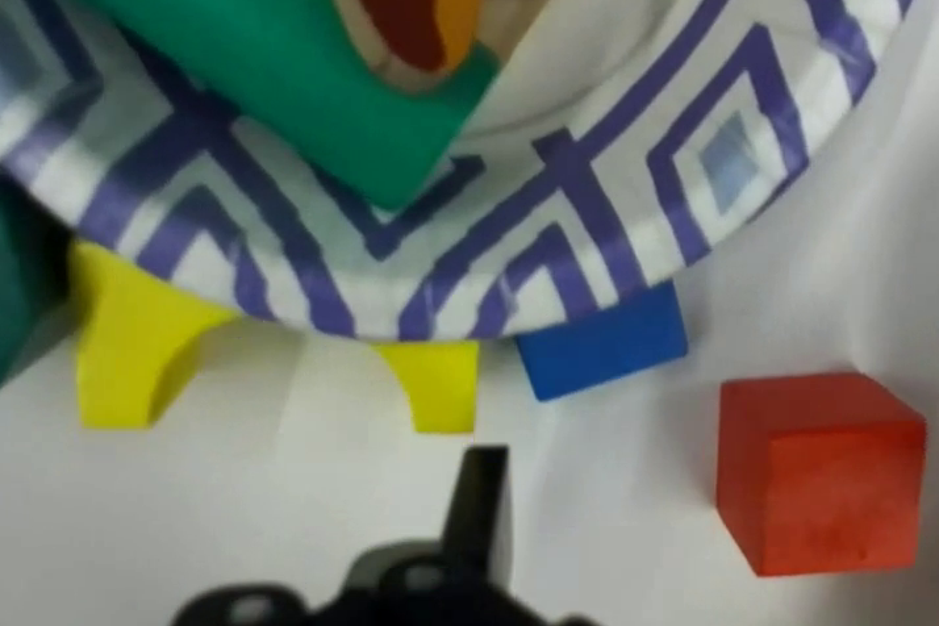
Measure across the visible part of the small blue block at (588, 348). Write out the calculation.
True span ≈ 3.0 cm
Endpoints: (525, 370), (681, 317)
Apparent span = √((681 − 525)² + (370 − 317)²) = 165 px
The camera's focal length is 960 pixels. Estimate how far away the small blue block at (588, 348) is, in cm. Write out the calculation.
Distance = focal length × true span ÷ apparent span = 960 × 3.0 ÷ 165 = 17.5 cm
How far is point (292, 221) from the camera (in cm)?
14.6
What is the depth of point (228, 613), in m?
0.105
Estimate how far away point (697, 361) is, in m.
0.194
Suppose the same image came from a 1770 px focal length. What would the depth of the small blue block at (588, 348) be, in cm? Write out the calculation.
Distance = focal length × true span ÷ apparent span = 1770 × 3.0 ÷ 165 = 32.2 cm
